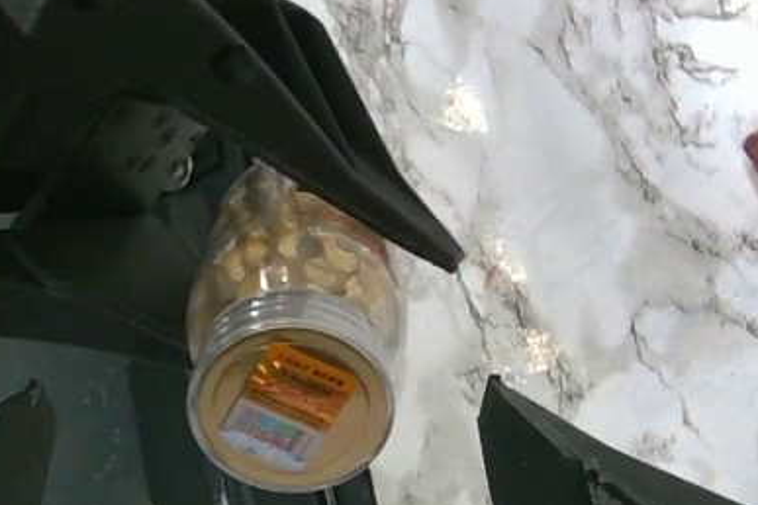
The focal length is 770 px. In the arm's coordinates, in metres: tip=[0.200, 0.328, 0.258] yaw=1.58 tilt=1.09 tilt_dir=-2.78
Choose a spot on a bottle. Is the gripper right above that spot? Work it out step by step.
Bottle: at (298, 306)
Spot straight below the gripper: (265, 403)
Offset right in the image ≈ 0.011 m
Offset up in the image ≈ 0.018 m
Image right, in the arm's axes = (cos(yaw), sin(yaw)) = (cos(1.58), sin(1.58)) = (-0.009, 1.000)
Image up, in the arm's axes = (-sin(yaw), cos(yaw)) = (-1.000, -0.009)
Move = offset right · image right + offset up · image up = 0.011 · (-0.009, 1.000) + 0.018 · (-1.000, -0.009) = (-0.018, 0.011) m
New position = tip + move = (0.200, 0.328) + (-0.018, 0.011) = (0.182, 0.339) m
Distance to move = √((-0.018)² + 0.011²) = 0.021 m
Lined up (within 0.02 m)? 0.021 ≥ 0.02, so no
